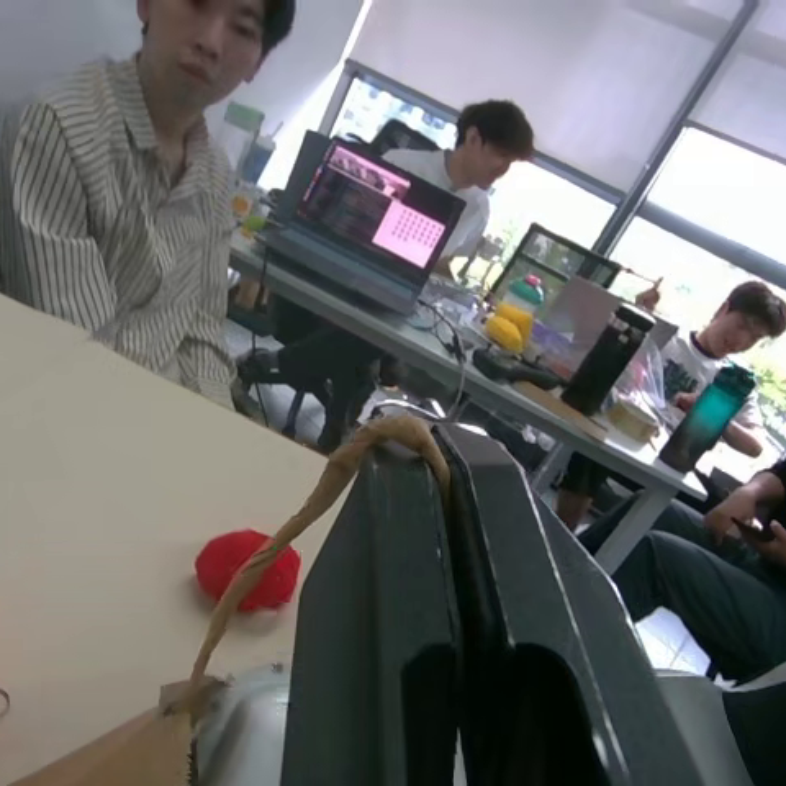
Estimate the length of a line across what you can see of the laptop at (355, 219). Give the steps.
True span ≈ 39.0 cm
Opposite edges: (287, 187), (438, 258)
Span in pixels = √((438 − 287)² + (258 − 187)²) = 167 px
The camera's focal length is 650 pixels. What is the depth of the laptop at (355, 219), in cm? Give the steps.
Depth = focal length × true span ÷ span in pixels = 650 × 39.0 ÷ 167 = 151.8 cm
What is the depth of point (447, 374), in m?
1.23
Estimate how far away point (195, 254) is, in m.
1.02
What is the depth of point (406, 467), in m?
0.08
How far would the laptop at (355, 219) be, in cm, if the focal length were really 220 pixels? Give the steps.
Depth = focal length × true span ÷ span in pixels = 220 × 39.0 ÷ 167 = 51.4 cm
